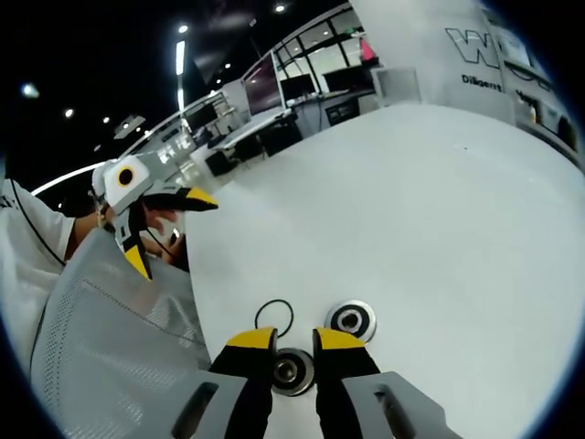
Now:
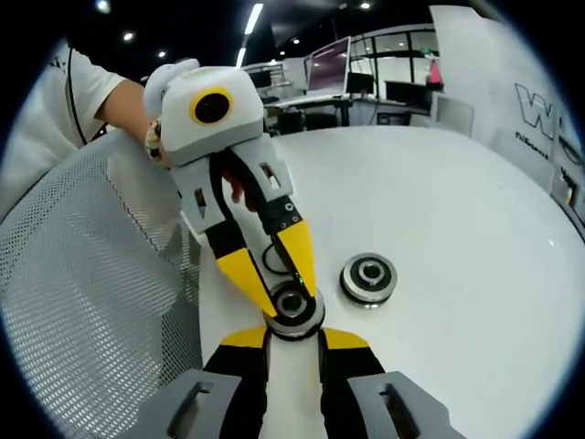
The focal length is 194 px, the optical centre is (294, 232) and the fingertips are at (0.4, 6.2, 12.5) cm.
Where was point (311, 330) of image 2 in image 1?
[304, 390]
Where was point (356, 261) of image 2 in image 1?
[333, 314]
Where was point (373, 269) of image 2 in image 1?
[350, 318]
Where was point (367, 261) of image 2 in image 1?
[344, 311]
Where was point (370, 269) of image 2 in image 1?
[348, 319]
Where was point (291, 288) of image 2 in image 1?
[282, 357]
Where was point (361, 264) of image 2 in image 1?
[339, 317]
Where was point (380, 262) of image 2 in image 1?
[357, 308]
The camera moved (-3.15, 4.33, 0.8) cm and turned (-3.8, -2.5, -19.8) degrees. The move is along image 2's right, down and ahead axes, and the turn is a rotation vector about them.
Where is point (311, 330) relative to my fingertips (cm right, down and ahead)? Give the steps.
Match in image 1: (304, 390)
Lens distortion: too large to triangulate
Depth by eye: about 11.4 cm
Right of the camera: about 1.1 cm
Down from the camera: about 6.3 cm
Offset = (right, down, depth) - fingertips = (1.1, 6.3, 11.4) - (0.4, 6.2, 12.5) = (0.7, 0.1, -1.1) cm
Between the fingers? yes
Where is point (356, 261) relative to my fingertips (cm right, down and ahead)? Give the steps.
Match in image 1: (333, 314)
Lens distortion: too large to triangulate
Depth by eye: about 14.3 cm
Right of the camera = (x - centre x) * depth / focal length = (356 - 294) * 14.3 / 194 = 4.6 cm
Down from the camera = (y - centre y) * depth / focal length = (261 - 232) * 14.3 / 194 = 2.1 cm
Offset = (right, down, depth) - fingertips = (4.6, 2.1, 14.3) - (0.4, 6.2, 12.5) = (4.2, -4.1, 1.8) cm
Between the fingers? no
